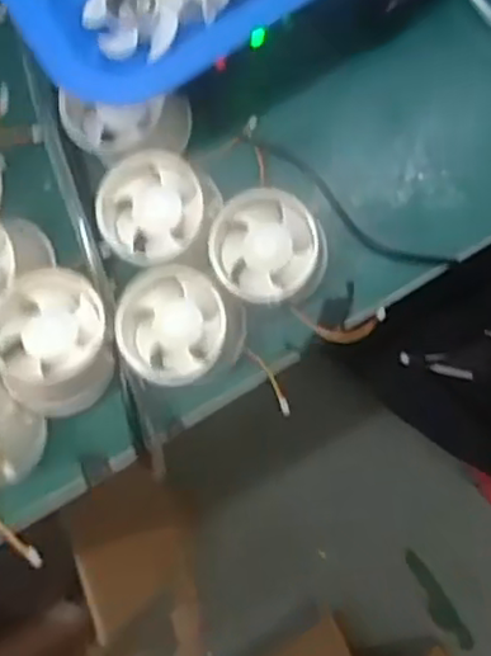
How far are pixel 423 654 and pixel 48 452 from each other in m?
0.833

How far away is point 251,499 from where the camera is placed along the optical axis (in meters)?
1.175

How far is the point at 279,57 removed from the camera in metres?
0.418

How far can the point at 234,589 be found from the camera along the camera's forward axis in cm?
114.5

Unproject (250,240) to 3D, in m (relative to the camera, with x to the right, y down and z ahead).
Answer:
(0.003, -0.043, 0.386)

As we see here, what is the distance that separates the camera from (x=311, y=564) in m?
1.154

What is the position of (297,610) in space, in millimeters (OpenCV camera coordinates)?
(76, 367, 1141)

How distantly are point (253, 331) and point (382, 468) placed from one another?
0.806m

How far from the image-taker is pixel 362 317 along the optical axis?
16.26 inches

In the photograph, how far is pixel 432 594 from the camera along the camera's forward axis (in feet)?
3.718

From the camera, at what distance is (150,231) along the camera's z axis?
1.293 ft

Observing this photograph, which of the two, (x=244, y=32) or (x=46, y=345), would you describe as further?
(x=46, y=345)

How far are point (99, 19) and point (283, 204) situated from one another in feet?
0.399

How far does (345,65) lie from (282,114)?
46 millimetres

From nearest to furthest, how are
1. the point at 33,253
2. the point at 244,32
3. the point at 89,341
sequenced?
the point at 244,32 → the point at 89,341 → the point at 33,253

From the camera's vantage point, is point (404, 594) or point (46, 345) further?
point (404, 594)

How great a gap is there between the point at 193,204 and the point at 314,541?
0.855m

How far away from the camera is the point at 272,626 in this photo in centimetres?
113.3

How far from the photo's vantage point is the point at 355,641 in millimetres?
1126

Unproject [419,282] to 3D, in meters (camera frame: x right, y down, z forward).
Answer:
(0.091, -0.024, 0.409)

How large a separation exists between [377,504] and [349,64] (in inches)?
33.63

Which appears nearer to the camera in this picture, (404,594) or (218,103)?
(218,103)

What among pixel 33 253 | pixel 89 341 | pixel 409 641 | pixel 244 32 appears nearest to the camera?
pixel 244 32
